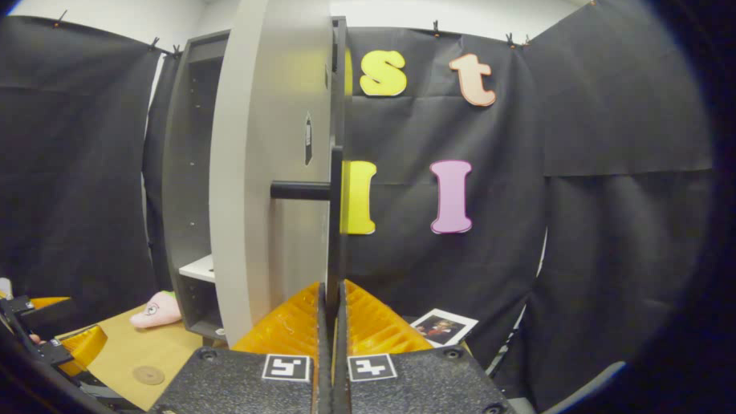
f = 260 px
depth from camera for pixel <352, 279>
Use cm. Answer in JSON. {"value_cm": 99.3}
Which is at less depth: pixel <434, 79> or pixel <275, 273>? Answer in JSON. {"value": "pixel <275, 273>"}
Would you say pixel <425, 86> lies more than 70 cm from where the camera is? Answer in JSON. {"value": true}
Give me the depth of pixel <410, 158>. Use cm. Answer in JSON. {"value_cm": 94.1}
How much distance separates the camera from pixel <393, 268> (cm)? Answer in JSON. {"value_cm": 97.4}
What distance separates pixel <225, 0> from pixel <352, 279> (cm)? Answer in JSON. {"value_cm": 230.3}
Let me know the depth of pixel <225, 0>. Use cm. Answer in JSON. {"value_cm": 110.8}
